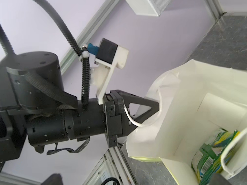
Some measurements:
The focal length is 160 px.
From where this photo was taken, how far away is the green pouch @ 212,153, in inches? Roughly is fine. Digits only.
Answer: 16
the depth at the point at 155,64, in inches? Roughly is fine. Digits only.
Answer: 27
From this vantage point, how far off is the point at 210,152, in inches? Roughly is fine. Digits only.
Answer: 17
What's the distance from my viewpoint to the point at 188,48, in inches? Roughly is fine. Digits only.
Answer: 28
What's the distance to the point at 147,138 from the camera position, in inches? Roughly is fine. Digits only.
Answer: 12
